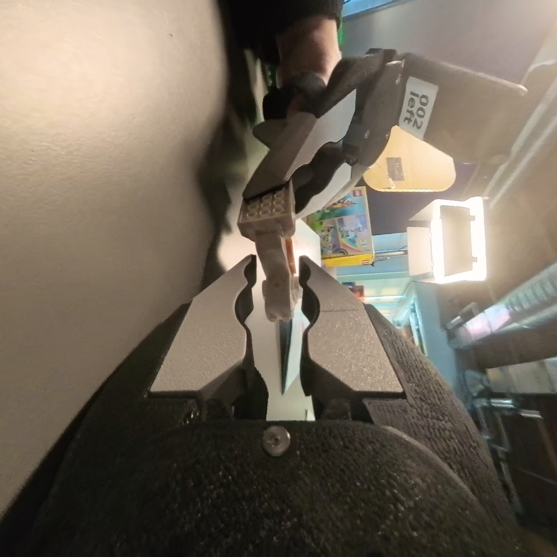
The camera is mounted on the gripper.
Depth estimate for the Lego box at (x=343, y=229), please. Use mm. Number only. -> 535
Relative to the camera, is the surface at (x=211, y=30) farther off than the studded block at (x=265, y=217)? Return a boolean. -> true
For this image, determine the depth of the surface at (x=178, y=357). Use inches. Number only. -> 2.9
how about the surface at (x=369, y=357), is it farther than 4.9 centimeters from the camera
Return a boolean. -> true
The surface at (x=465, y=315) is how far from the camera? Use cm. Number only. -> 408.8
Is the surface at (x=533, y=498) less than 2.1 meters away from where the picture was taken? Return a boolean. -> false
